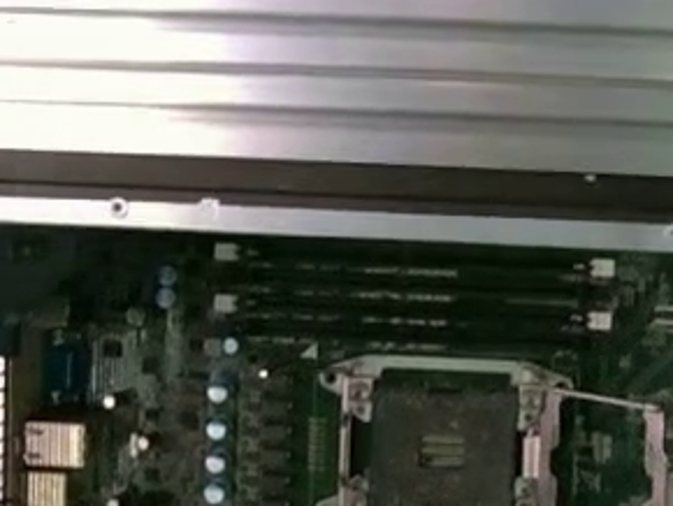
viewer distance to the spot at pixel column 641, row 449 (m): 0.36
the spot at pixel column 66, row 128 depth estimate (m): 0.42
the spot at pixel column 456, row 451 depth value (m): 0.37
depth reading for the spot at pixel column 428, row 295 (m): 0.37
